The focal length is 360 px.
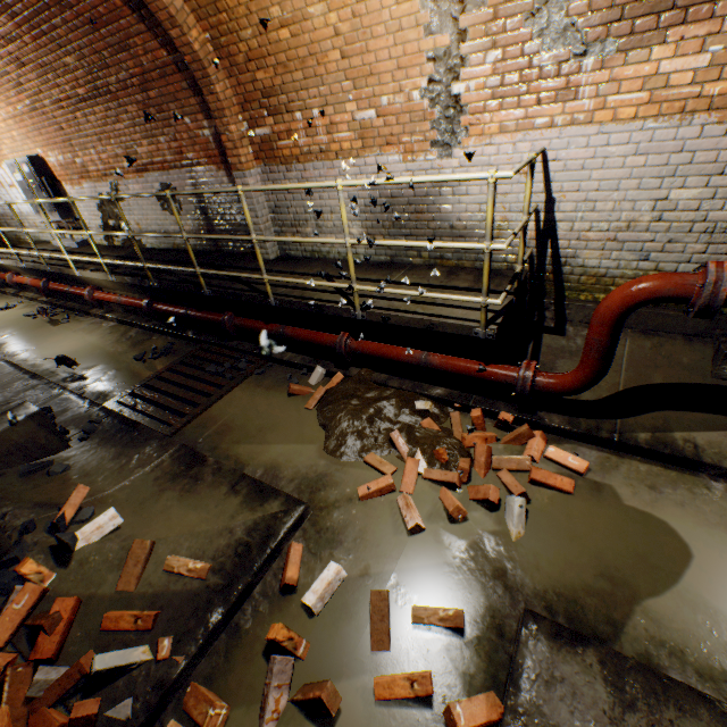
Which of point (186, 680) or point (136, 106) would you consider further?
point (136, 106)

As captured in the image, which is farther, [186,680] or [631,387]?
[631,387]

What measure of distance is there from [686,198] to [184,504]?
5.04 m

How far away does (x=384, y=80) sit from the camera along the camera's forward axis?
3.77 meters

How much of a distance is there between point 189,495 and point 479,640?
2463 mm

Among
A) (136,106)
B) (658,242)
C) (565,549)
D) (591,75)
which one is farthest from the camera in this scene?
(136,106)

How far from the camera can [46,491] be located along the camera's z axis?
124 inches

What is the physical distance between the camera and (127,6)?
425cm

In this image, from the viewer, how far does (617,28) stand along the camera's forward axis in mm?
2787

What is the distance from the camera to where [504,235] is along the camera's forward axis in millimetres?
4055

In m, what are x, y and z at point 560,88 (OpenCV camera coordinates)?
(1.71, -2.39, 3.15)

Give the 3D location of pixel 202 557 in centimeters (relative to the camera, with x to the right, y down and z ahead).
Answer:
(-118, 142, 266)

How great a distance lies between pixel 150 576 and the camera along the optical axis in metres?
2.55

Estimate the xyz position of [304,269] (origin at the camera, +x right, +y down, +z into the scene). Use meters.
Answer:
(-0.84, -1.34, 5.20)

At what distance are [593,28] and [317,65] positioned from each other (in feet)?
8.68

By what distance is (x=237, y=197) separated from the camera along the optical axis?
18.7 feet

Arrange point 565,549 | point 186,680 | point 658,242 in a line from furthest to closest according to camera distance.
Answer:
point 658,242 > point 565,549 > point 186,680

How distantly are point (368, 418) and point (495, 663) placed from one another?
2.11 metres

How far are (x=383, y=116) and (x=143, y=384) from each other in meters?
4.52

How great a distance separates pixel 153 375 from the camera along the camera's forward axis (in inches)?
202

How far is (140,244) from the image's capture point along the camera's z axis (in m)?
7.80

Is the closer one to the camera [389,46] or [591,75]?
[591,75]

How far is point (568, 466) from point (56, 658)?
3.73 metres
